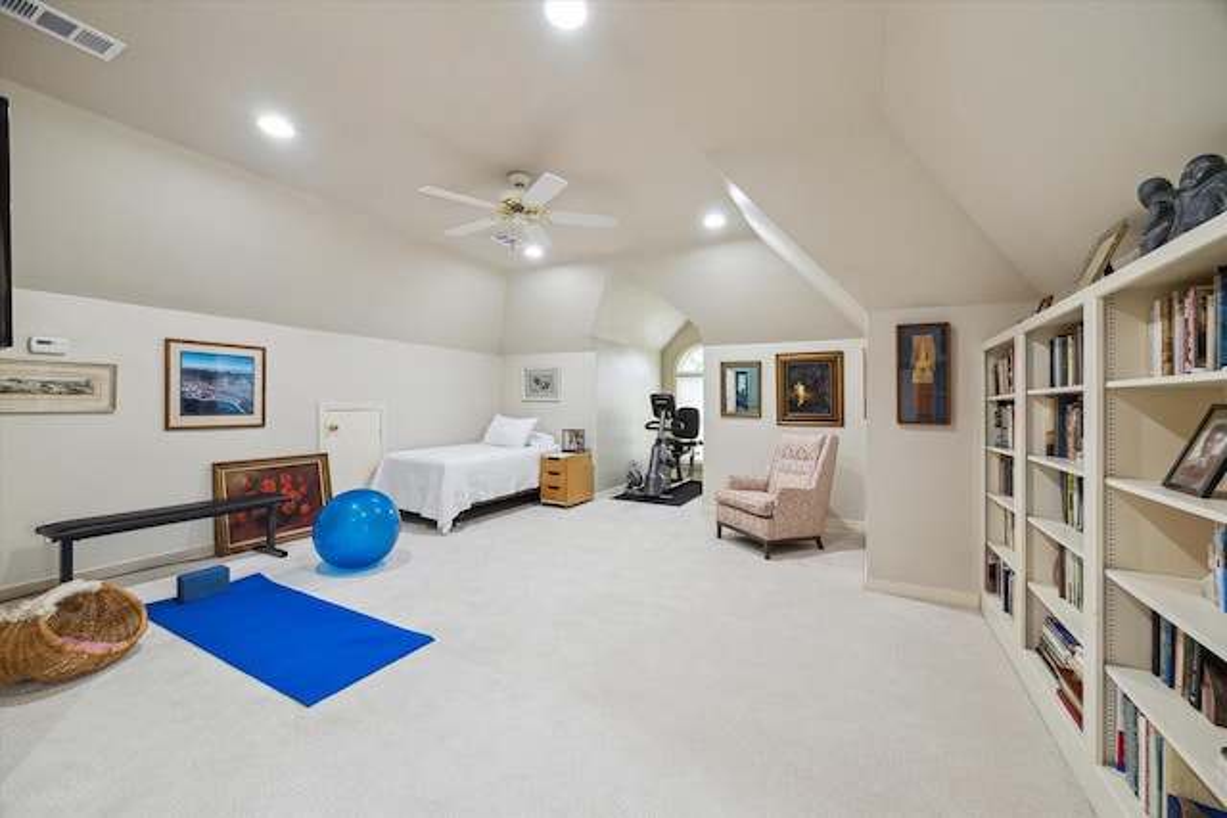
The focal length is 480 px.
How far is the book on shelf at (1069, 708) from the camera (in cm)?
185.0
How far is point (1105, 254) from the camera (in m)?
1.908
